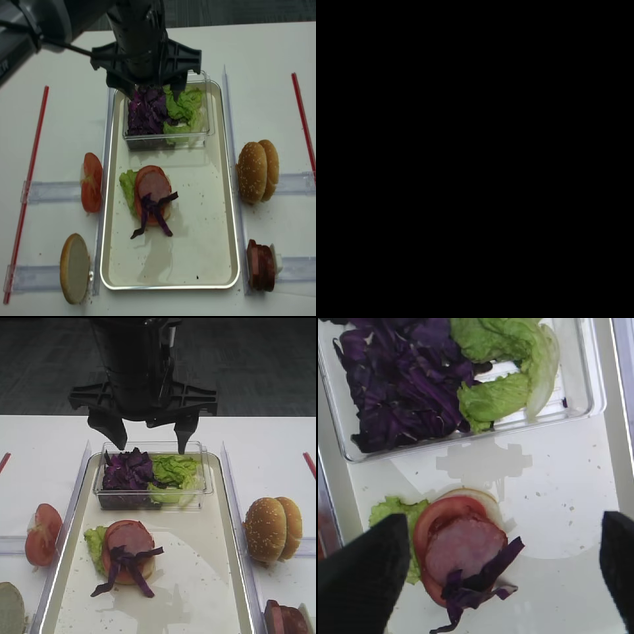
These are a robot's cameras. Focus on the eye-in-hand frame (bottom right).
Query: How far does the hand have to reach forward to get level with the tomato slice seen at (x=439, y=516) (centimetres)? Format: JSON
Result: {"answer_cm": 12.1}
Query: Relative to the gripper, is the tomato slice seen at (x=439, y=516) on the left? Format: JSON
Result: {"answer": true}
